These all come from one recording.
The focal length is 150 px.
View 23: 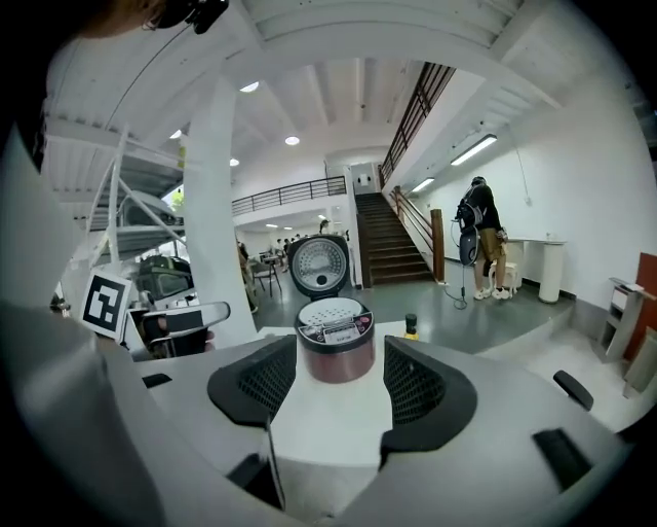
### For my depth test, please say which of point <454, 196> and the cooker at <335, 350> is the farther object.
point <454, 196>

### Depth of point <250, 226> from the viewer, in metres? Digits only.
6.15

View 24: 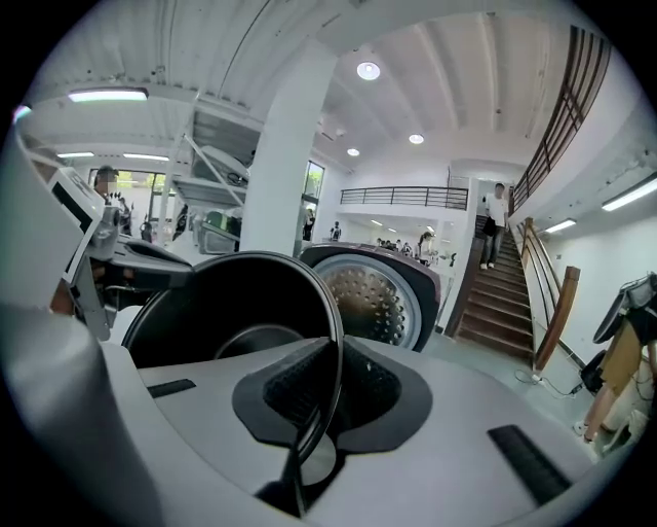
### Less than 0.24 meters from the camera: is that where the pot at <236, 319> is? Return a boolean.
true

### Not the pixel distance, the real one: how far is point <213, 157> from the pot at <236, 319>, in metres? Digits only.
0.99

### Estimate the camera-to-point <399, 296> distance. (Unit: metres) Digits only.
0.22

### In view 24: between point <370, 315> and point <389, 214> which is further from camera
point <389, 214>

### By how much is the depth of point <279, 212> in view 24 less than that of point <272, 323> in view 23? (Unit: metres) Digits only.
1.27

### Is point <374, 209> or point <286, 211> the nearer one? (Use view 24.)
point <286, 211>

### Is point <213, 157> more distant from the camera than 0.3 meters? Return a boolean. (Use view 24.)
true

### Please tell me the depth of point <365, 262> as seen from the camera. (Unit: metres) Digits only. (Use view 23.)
2.60

